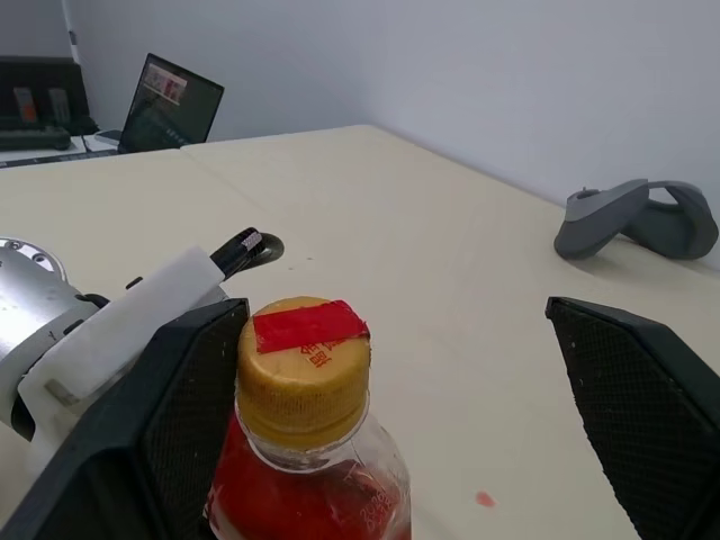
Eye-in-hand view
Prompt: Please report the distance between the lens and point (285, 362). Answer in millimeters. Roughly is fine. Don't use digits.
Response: Eighty-four millimetres.

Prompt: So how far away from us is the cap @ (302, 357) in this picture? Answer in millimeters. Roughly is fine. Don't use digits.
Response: Eighty-six millimetres.

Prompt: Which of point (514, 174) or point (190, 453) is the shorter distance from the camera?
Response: Point (190, 453).

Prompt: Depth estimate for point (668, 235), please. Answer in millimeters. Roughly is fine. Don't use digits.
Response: Five hundred fifteen millimetres.

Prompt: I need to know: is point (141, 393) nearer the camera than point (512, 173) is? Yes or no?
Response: Yes.

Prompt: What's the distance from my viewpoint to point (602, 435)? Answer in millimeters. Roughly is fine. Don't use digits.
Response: Eighty-one millimetres.

